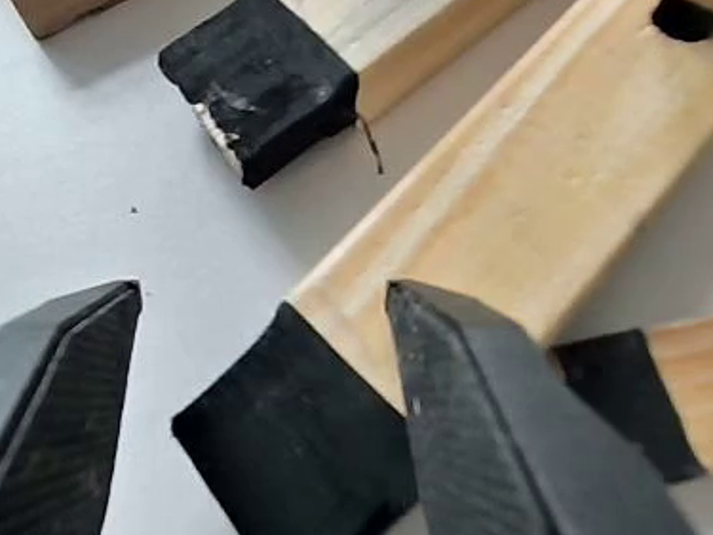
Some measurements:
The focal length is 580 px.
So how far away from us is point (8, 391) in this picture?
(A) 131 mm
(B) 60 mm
B
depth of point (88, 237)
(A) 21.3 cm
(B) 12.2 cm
B
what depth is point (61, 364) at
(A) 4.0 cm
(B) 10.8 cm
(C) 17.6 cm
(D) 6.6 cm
D
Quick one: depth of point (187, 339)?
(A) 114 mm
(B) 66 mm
A
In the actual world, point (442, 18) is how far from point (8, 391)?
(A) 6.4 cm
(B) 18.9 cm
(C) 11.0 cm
C
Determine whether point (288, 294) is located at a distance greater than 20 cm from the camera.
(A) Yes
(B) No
B
